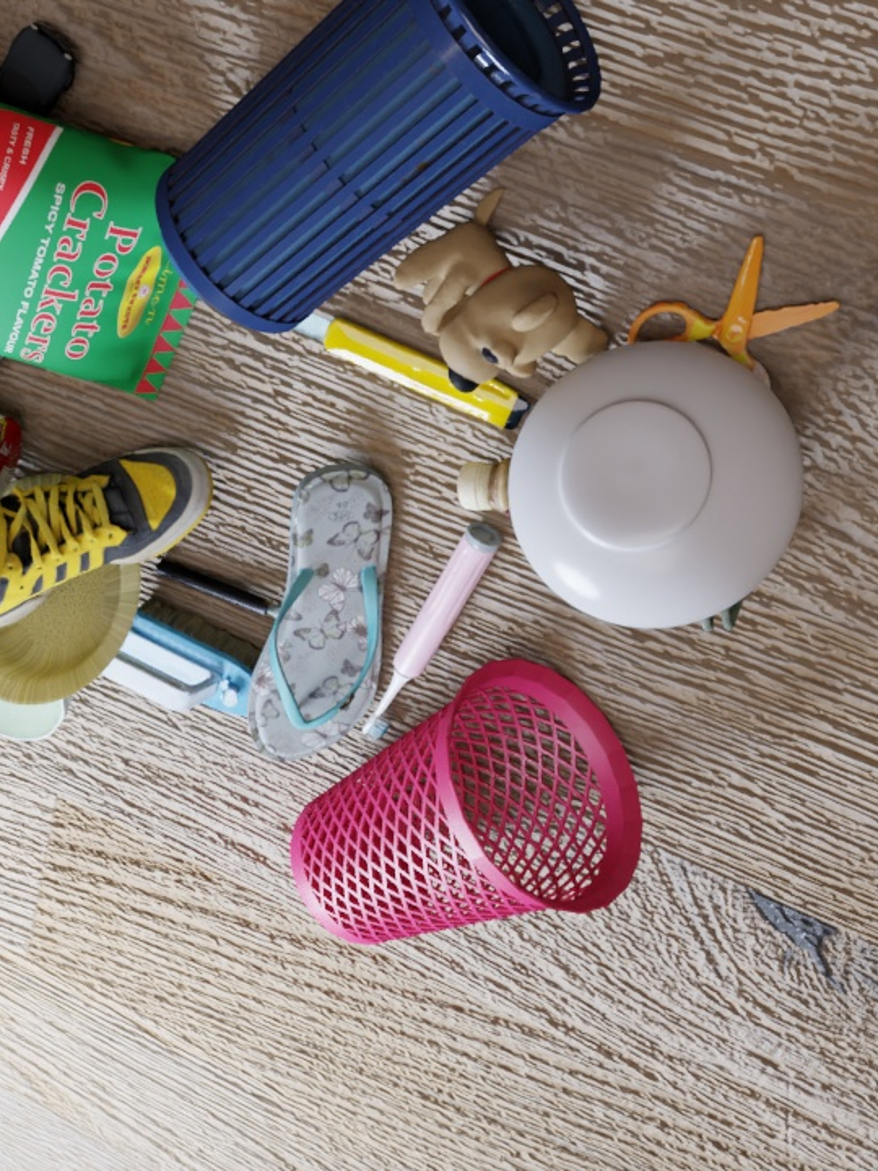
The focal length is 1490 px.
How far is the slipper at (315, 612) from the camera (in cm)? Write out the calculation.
Edge pixels: (362, 463), (292, 760)
Physical span parallel to the image plane: about 22.8 cm
Span in pixels = sqrt((362 - 292)^2 + (760 - 463)^2) = 305 px
Distance from the camera = focal length * physical span / span in pixels = 1490 * 22.8 / 305 = 111.4 cm
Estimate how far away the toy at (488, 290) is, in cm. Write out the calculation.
Edge pixels: (487, 192), (602, 351)
Physical span parallel to the image plane: about 12.1 cm
Span in pixels = sqrt((602 - 487)^2 + (351 - 192)^2) = 196 px
Distance from the camera = focal length * physical span / span in pixels = 1490 * 12.1 / 196 = 92.0 cm
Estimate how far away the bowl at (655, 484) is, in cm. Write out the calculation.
Edge pixels: (506, 484), (802, 484)
Physical span parallel to the image plane: about 17.7 cm
Span in pixels = 802 - 506 = 296 px
Distance from the camera = focal length * physical span / span in pixels = 1490 * 17.7 / 296 = 89.1 cm
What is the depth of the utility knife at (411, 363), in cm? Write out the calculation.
Edge pixels: (299, 322), (523, 417)
Physical span parallel to the image plane: about 16.3 cm
Span in pixels = sqrt((523 - 299)^2 + (417 - 322)^2) = 243 px
Distance from the camera = focal length * physical span / span in pixels = 1490 * 16.3 / 243 = 99.9 cm
